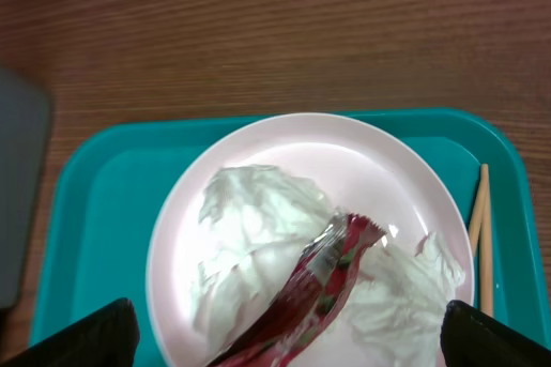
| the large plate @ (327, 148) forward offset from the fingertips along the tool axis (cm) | 14.5 |
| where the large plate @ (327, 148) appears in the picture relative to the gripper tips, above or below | above |
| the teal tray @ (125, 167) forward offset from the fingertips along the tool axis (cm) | 16.6 |
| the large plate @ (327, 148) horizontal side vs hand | right |
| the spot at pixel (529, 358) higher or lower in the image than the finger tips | lower |
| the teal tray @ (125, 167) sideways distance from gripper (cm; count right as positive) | -12.0 |
